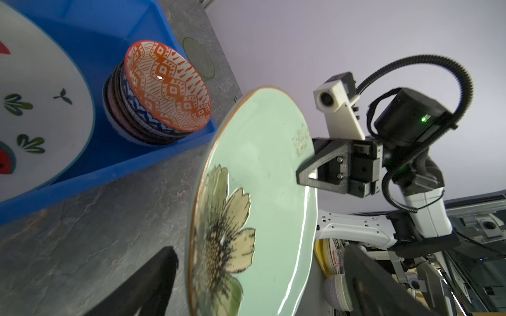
> fingertips to the green plate located at (252, 229) under 3 cm?
(A) Yes
(B) No
(B) No
